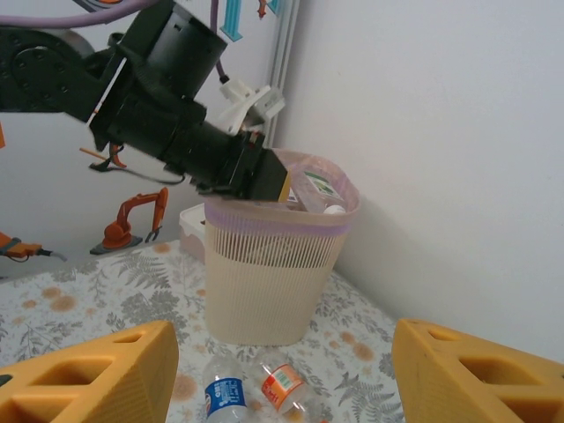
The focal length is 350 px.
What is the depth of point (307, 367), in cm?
61.7
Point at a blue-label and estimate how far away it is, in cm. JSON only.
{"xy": [224, 392], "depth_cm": 48.7}
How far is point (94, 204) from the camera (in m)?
0.77
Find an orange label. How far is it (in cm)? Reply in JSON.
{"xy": [285, 379], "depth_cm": 52.1}
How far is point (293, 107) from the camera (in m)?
0.96
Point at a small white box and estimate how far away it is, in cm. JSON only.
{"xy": [192, 218], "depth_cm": 81.3}
